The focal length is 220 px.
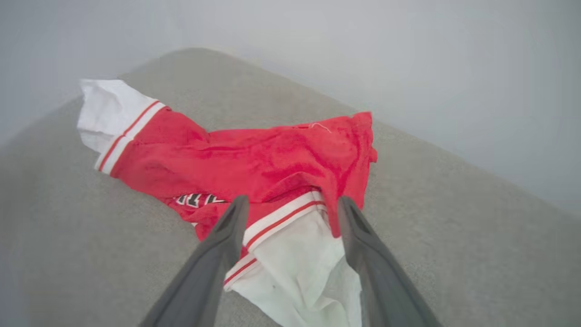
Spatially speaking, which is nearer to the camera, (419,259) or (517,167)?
(419,259)

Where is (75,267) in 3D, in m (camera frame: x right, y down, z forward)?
(-0.229, 0.112, 0.229)

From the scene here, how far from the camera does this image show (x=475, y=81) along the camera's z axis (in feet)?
1.218

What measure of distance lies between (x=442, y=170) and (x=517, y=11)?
247 millimetres

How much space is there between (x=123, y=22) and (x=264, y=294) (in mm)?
996

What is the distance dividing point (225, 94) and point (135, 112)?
161 mm

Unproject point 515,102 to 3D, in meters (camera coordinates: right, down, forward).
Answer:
(0.377, -0.101, 0.354)

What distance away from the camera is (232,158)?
0.240m

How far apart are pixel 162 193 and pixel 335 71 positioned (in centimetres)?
44.1

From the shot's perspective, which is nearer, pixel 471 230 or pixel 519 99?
pixel 471 230

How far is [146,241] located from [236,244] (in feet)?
0.683

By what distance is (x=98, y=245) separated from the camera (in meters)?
0.239

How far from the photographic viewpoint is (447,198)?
0.259 m

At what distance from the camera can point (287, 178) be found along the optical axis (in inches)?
8.02

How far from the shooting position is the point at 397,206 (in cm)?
24.9

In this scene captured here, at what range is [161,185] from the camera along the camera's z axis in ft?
0.813

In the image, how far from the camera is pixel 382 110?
50.8 centimetres

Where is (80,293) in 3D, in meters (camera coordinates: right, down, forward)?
(-0.212, 0.133, 0.215)

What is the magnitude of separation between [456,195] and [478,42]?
0.258m

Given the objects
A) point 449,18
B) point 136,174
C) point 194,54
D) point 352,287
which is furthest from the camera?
point 194,54

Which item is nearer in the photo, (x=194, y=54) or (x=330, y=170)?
(x=330, y=170)

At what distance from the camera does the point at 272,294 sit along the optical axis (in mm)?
190

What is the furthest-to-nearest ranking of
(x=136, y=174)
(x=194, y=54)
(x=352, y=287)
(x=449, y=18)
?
(x=194, y=54), (x=449, y=18), (x=136, y=174), (x=352, y=287)
